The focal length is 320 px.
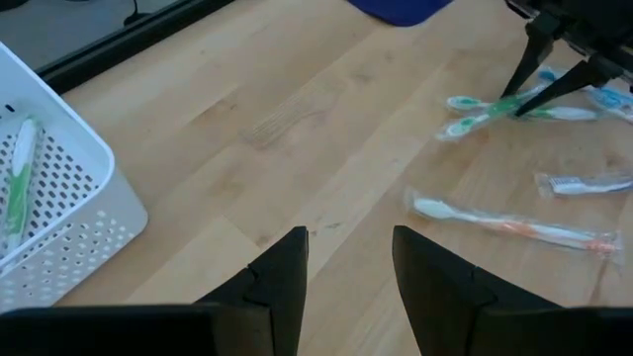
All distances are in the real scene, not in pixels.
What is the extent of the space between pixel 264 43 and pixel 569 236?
37.0cm

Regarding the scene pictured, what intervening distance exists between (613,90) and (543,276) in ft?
0.904

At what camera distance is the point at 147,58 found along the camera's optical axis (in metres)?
0.343

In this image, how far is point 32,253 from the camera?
0.557 ft

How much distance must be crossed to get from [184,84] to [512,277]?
0.359m

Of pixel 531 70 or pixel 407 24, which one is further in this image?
pixel 407 24

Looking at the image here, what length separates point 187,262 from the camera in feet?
0.815

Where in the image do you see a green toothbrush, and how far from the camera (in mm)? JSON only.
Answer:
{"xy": [17, 183], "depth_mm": 252}

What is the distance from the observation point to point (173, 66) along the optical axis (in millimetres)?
342

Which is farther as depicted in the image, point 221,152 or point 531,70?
point 531,70

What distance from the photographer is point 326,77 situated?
356 millimetres

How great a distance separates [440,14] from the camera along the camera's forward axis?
16.96 inches

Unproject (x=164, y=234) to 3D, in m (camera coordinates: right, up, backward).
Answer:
(-0.125, -0.043, -0.257)

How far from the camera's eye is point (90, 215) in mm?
186

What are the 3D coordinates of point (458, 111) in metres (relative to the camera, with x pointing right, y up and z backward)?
(0.153, 0.077, -0.351)

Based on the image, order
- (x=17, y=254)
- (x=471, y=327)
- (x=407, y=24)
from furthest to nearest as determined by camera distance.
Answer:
(x=407, y=24)
(x=17, y=254)
(x=471, y=327)

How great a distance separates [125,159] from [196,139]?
0.208ft

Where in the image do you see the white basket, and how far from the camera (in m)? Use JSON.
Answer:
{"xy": [94, 212], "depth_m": 0.188}

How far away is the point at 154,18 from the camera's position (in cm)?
35.2
